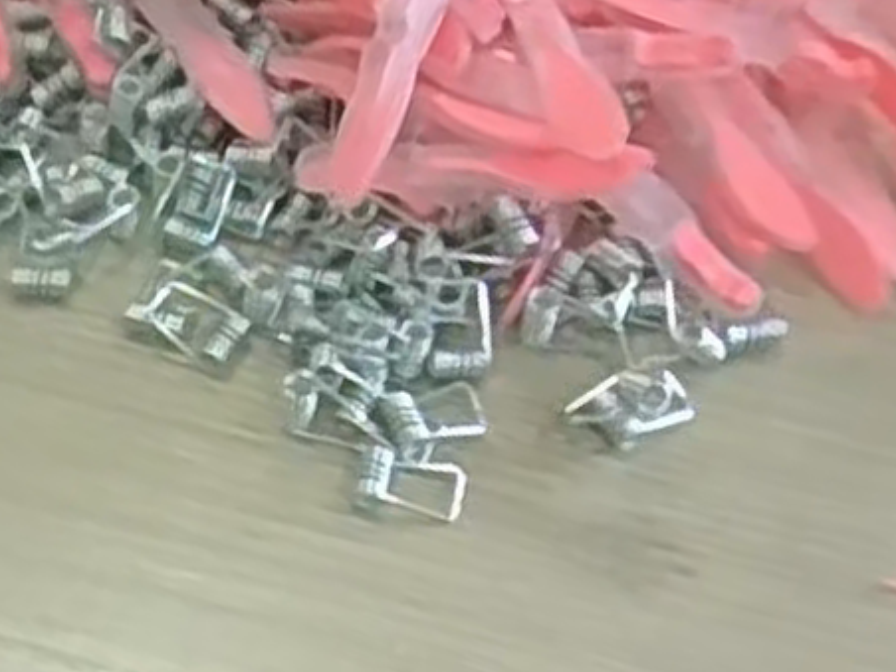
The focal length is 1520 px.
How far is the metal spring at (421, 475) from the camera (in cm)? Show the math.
Opposite edges: (354, 472), (466, 493)
True size ≈ 2.5 cm
Apparent size = √((466 - 354)² + (493 - 472)²) = 114 px
Distance = focal length · true size / apparent size = 1520 · 2.5 / 114 = 33.3 cm
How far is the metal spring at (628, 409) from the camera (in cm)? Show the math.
Opposite edges: (563, 421), (675, 373)
True size ≈ 2.7 cm
Apparent size = √((675 - 563)² + (421 - 373)²) = 122 px
Distance = focal length · true size / apparent size = 1520 · 2.7 / 122 = 33.6 cm
